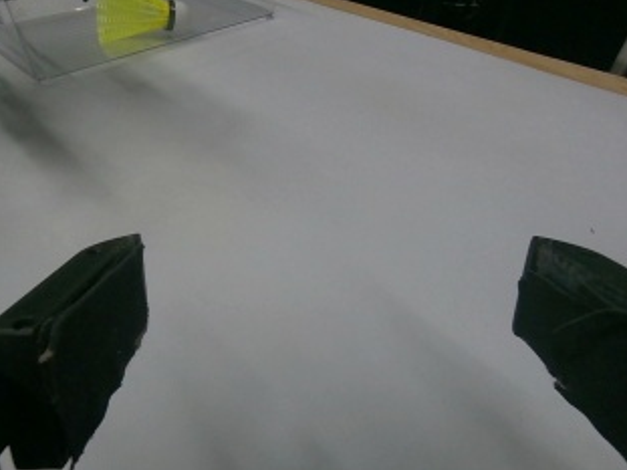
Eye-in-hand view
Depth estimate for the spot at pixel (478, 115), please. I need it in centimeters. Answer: Around 31.2 cm
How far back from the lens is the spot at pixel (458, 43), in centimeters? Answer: Around 41.0 cm
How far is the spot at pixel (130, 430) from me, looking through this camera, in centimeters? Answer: Around 14.4 cm
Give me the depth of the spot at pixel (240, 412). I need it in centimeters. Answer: Around 15.2 cm
